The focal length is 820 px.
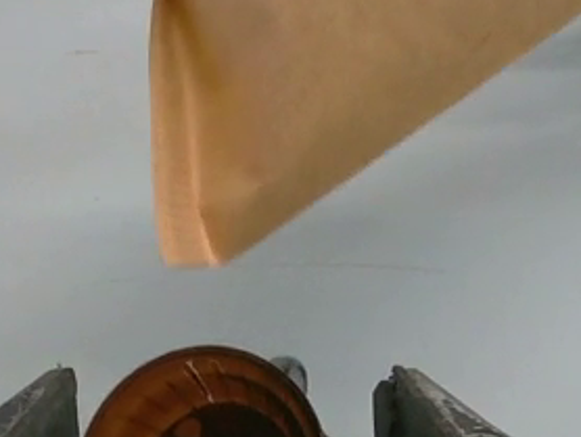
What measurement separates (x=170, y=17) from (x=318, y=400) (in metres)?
0.39

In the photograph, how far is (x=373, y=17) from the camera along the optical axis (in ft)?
0.39

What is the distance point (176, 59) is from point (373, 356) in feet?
1.29

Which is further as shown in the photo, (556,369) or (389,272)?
(389,272)

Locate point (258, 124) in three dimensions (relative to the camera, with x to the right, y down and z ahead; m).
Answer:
(-0.005, -0.014, 0.124)

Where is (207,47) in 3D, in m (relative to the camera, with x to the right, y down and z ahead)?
(-0.013, -0.026, 0.128)

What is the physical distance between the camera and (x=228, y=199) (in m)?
0.12

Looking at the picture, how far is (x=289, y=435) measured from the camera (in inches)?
13.59

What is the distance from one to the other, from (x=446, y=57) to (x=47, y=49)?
604 millimetres

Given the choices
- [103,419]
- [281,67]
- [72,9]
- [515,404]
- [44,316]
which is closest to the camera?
[281,67]

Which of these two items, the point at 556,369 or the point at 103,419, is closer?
the point at 103,419

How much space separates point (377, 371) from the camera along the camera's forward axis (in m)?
0.50

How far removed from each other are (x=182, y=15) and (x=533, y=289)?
1.352ft

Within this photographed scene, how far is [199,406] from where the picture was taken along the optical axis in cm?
35.9

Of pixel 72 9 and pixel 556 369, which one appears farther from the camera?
pixel 72 9

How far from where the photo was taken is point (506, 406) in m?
0.47

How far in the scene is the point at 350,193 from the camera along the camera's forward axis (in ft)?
1.83

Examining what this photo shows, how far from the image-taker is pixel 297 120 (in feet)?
0.40

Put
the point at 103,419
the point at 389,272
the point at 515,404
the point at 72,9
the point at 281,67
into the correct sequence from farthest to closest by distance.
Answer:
the point at 72,9 > the point at 389,272 > the point at 515,404 > the point at 103,419 > the point at 281,67

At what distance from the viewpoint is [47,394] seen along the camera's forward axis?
127mm

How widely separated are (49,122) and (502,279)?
1.191ft

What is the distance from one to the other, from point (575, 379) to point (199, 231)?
0.40 metres

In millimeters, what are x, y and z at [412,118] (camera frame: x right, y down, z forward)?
(19, -15, 128)
